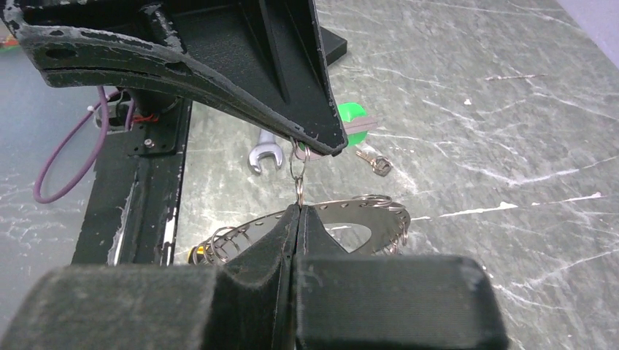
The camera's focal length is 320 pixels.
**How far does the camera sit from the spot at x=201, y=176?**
0.437m

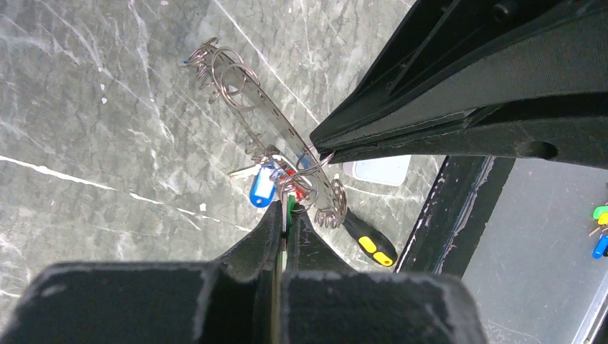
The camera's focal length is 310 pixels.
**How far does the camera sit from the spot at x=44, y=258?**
0.257m

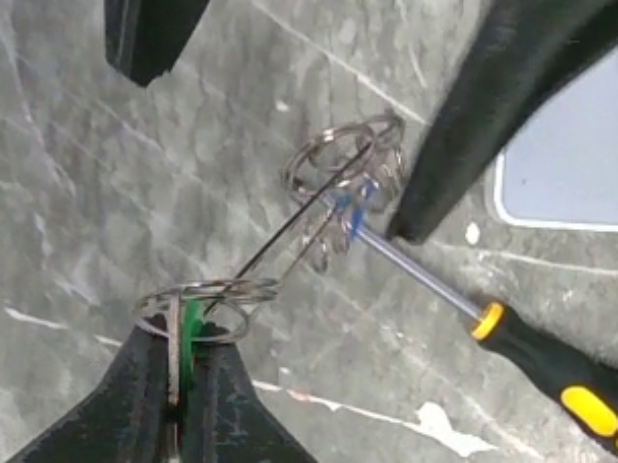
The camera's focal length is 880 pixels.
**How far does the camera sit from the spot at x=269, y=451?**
0.090m

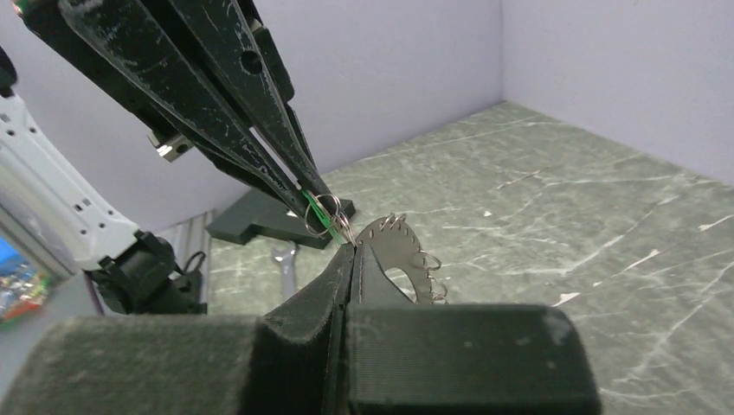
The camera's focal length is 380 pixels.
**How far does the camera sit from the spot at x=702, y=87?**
0.476m

